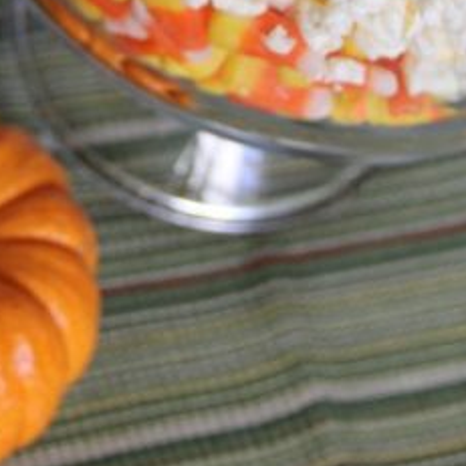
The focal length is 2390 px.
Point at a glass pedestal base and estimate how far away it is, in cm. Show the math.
Pixel: (162, 142)
Opposite edges: (9, 33), (311, 210)
Size in pixels = √((311 − 9)² + (210 − 33)²) = 350 px
Real size ≈ 8.1 cm
Depth = focal length × real size / size in pixels = 2390 × 8.1 / 350 = 55.3 cm
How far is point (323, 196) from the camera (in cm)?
54.9
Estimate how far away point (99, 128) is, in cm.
55.1
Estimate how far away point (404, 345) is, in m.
0.523
